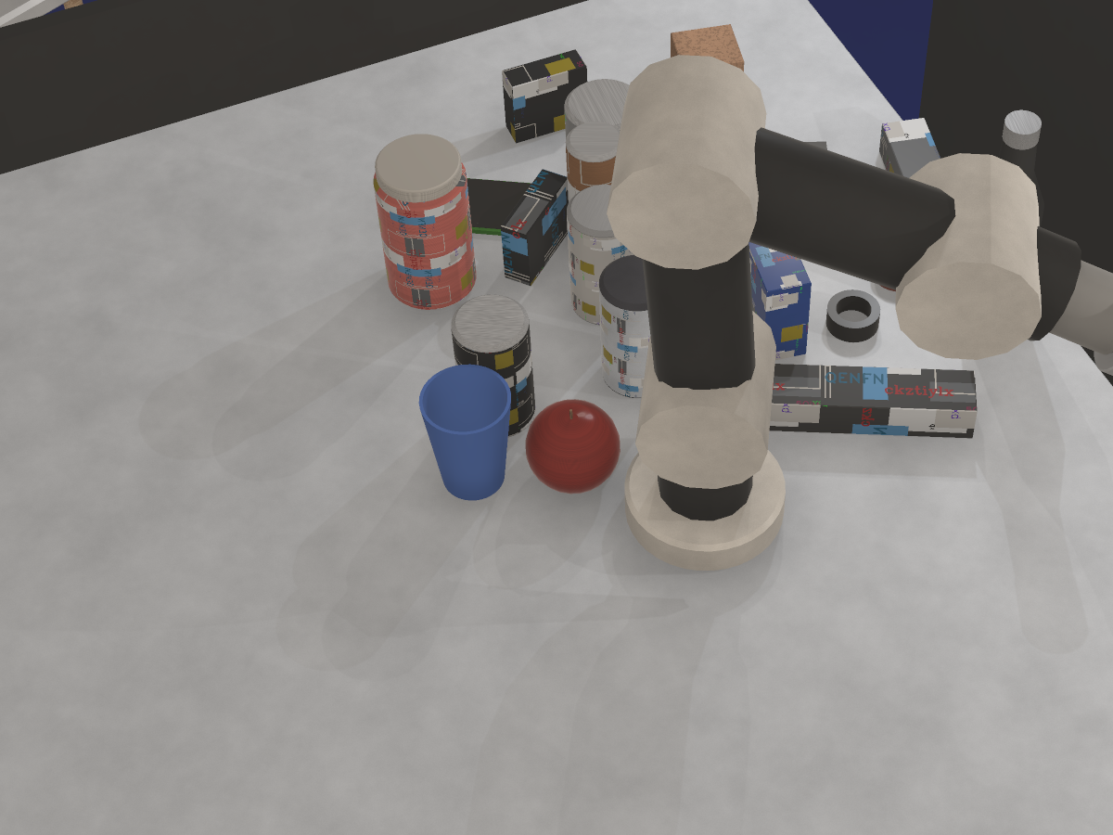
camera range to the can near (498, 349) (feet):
5.7
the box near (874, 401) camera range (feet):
5.9
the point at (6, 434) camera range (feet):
6.1
